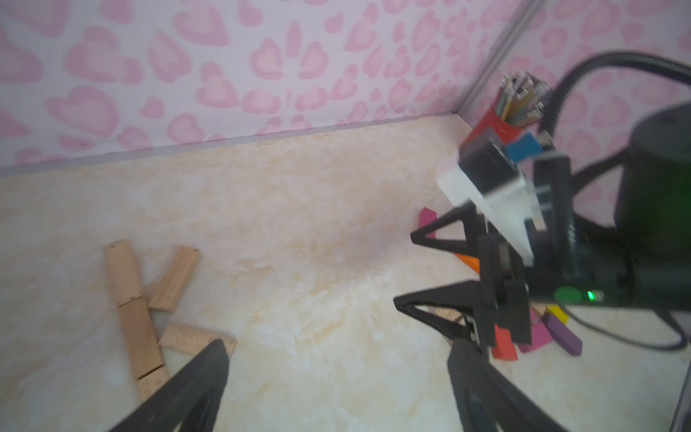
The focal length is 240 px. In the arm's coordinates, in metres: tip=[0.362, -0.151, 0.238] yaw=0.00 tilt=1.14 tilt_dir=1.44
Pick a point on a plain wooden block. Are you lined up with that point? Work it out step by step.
Plain wooden block: pixel (164, 302)
Spot straight below the gripper: (283, 392)
Error right in the picture ≈ -0.148 m
Error up in the picture ≈ 0.078 m
Picture right, in the arm's axes = (cos(yaw), sin(yaw)) = (cos(0.00), sin(0.00)) = (1.000, 0.000)
Picture up, in the arm's axes = (-sin(yaw), cos(yaw)) = (0.000, 1.000)
Move = error right * picture right + error up * picture up = -0.148 * (1.000, 0.000) + 0.078 * (0.000, 1.000) = (-0.148, 0.078) m
Goal = tip + move = (0.362, -0.151) + (-0.148, 0.078) = (0.214, -0.073) m
Distance to move = sqrt((-0.148)^2 + 0.078^2) = 0.167 m
Lined up (within 0.02 m)? 0.167 >= 0.02, so no
